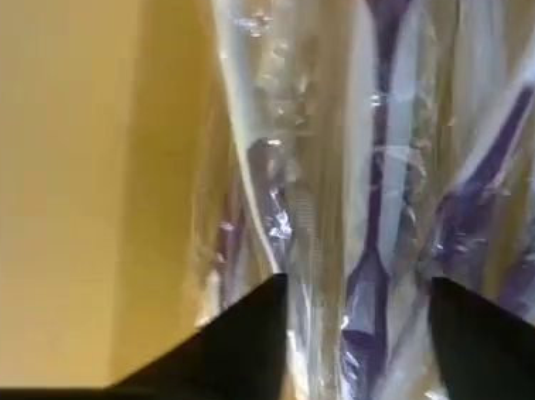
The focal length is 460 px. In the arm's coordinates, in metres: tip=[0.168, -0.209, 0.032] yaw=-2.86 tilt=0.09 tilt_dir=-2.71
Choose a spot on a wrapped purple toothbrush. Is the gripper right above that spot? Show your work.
Wrapped purple toothbrush: pixel (364, 273)
Where the gripper would land: (356, 283)
Offset right in the picture ≈ 0.002 m
Offset up in the picture ≈ 0.003 m
Picture right, in the arm's axes = (cos(yaw), sin(yaw)) = (cos(-2.86), sin(-2.86)) = (-0.961, -0.278)
Picture up, in the arm's axes = (-sin(yaw), cos(yaw)) = (0.278, -0.961)
Move = offset right × picture right + offset up × picture up = 0.002 × (-0.961, -0.278) + 0.003 × (0.278, -0.961) = (-0.001, -0.003) m
Goal = tip + move = (0.168, -0.209) + (-0.001, -0.003) = (0.167, -0.212) m
Length of the move = √((-0.001)² + (-0.003)²) = 0.003 m
Lined up (within 0.02 m)? 0.003 < 0.02, so yes
